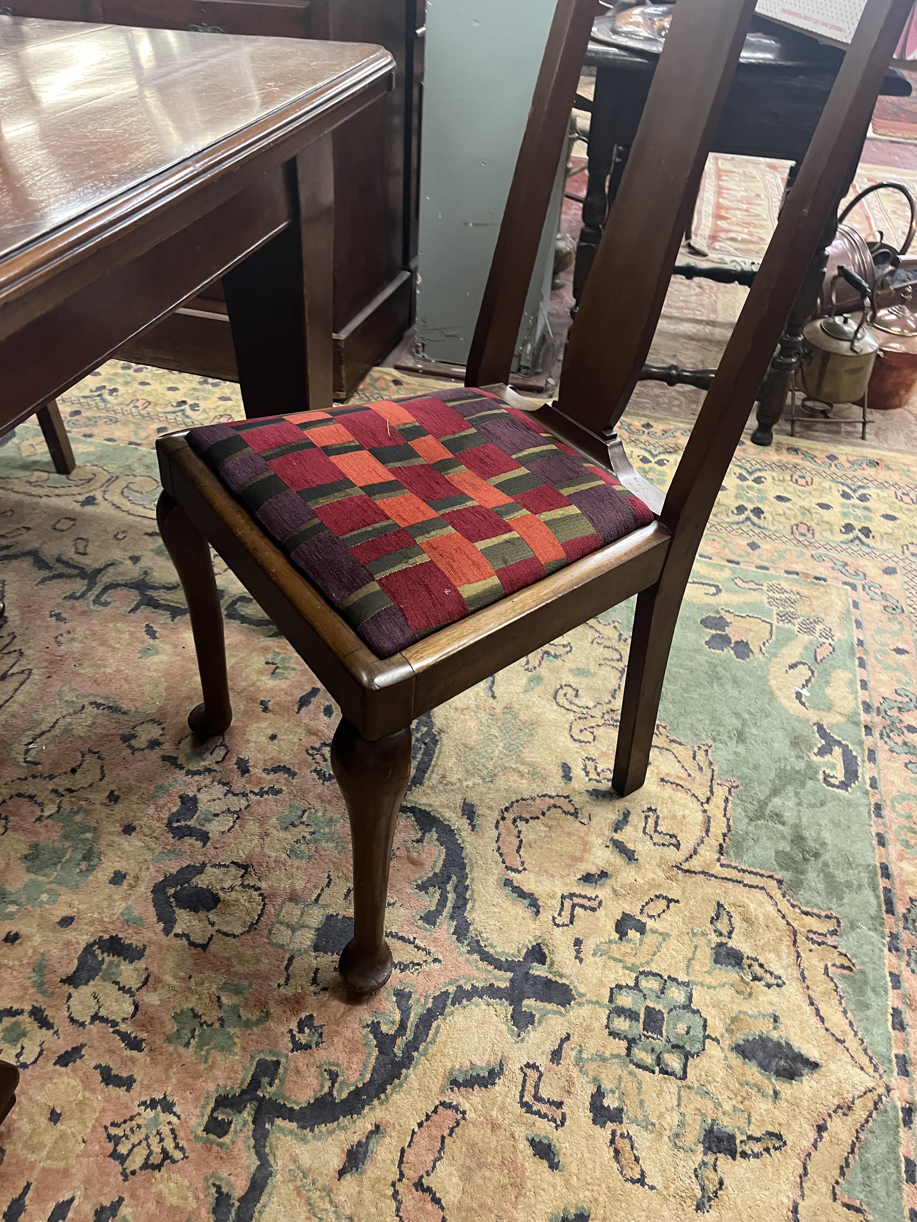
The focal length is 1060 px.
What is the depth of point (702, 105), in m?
1.08
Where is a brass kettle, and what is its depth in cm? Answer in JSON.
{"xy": [840, 350], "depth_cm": 209.5}
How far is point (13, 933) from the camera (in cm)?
120.5
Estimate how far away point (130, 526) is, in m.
1.76
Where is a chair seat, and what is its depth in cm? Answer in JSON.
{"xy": [419, 505], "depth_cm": 110.6}
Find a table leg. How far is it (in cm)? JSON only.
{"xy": [796, 325], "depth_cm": 201.7}
